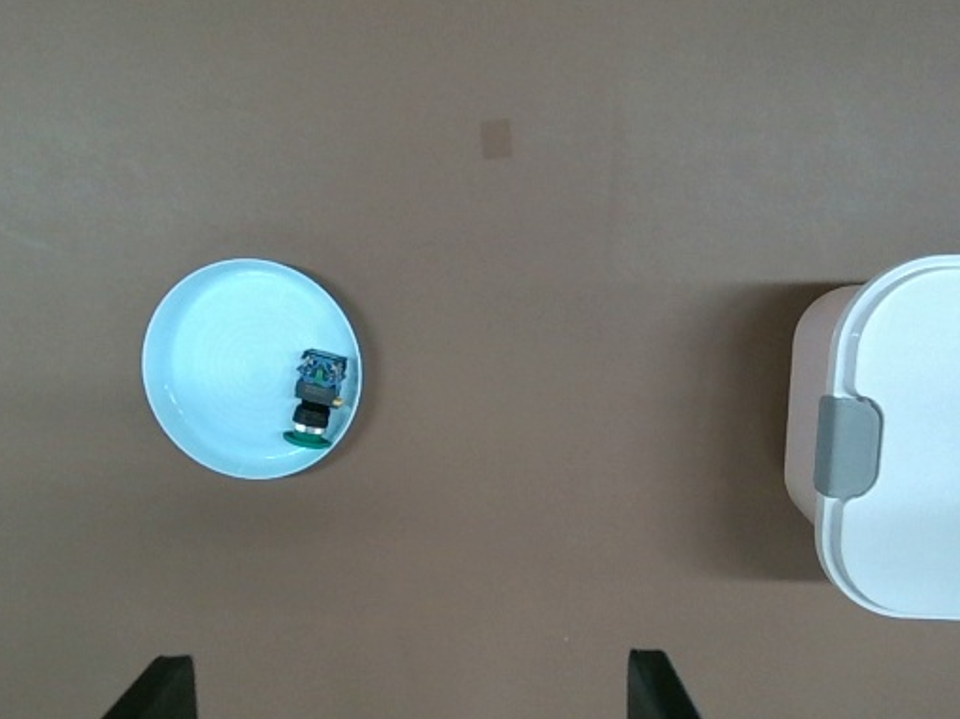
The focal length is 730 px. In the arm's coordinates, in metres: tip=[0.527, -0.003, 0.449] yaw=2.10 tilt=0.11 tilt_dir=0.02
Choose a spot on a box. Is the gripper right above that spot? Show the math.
Box: pixel (947, 495)
Spot straight below the gripper: (478, 365)
Gap right in the picture ~ 0.301 m
Gap up in the picture ~ -0.065 m
Picture right, in the arm's axes = (cos(yaw), sin(yaw)) = (cos(2.10), sin(2.10)) = (-0.505, 0.863)
Picture up, in the arm's axes = (-sin(yaw), cos(yaw)) = (-0.863, -0.505)
Move = gap right * picture right + gap up * picture up = 0.301 * (-0.505, 0.863) + (-0.065) * (-0.863, -0.505) = (-0.096, 0.293) m
Target = tip + move = (0.527, -0.003) + (-0.096, 0.293) = (0.431, 0.290) m
Distance to move = sqrt((-0.096)**2 + 0.293**2) = 0.308 m
Lined up (within 0.02 m)? 0.308 >= 0.02, so no
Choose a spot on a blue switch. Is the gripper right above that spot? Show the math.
Blue switch: pixel (312, 397)
Spot straight below the gripper: (478, 365)
Gap right in the picture ~ -0.133 m
Gap up in the picture ~ -0.020 m
Picture right, in the arm's axes = (cos(yaw), sin(yaw)) = (cos(2.10), sin(2.10)) = (-0.505, 0.863)
Picture up, in the arm's axes = (-sin(yaw), cos(yaw)) = (-0.863, -0.505)
Move = gap right * picture right + gap up * picture up = -0.133 * (-0.505, 0.863) + (-0.020) * (-0.863, -0.505) = (0.084, -0.105) m
Target = tip + move = (0.527, -0.003) + (0.084, -0.105) = (0.611, -0.108) m
Distance to move = sqrt(0.084**2 + (-0.105)**2) = 0.134 m
Lined up (within 0.02 m)? 0.134 >= 0.02, so no
